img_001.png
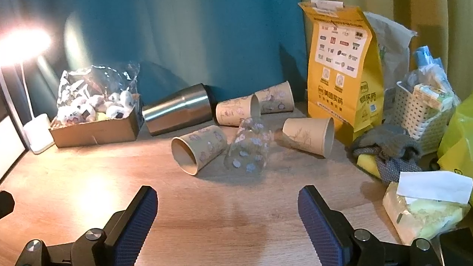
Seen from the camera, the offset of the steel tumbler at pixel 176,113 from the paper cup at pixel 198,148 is 0.067 m to the left, 0.063 m up and 0.129 m forward.
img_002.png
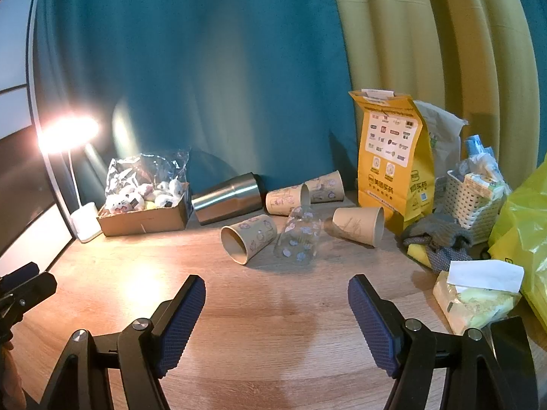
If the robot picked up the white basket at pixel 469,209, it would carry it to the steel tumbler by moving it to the left in the frame.
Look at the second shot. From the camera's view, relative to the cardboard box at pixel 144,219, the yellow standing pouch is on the right.
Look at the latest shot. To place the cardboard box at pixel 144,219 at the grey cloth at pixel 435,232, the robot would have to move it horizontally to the right in the image.
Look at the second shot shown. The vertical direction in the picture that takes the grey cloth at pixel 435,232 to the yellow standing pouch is up.
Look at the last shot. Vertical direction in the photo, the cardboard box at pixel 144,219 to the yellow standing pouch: up.
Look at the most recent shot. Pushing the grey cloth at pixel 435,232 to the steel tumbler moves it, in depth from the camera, farther
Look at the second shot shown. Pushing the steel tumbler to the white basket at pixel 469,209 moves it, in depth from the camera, closer
